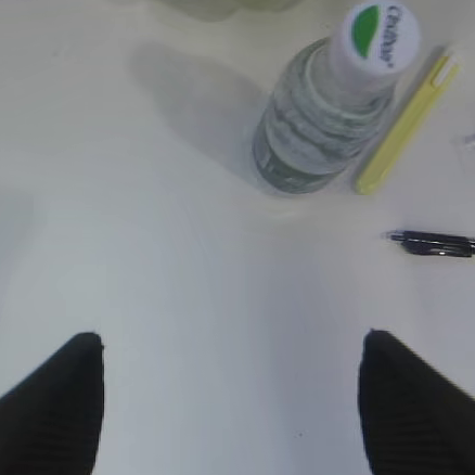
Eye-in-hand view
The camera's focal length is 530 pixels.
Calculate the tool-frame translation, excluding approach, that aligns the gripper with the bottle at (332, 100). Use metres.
right: 0.044 / up: 0.042
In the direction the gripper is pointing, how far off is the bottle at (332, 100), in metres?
0.135
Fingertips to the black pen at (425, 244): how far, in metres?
0.285
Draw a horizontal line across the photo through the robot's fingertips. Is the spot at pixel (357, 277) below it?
no
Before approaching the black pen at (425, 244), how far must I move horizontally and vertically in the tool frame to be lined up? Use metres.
right: 0.136 / down: 0.069
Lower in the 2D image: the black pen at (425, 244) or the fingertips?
the fingertips
